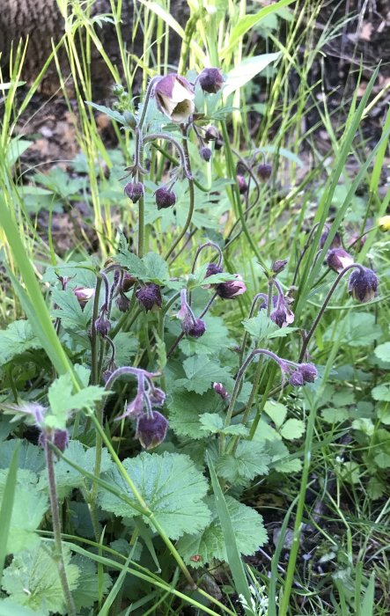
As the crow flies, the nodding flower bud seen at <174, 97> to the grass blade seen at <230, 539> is eight inches.
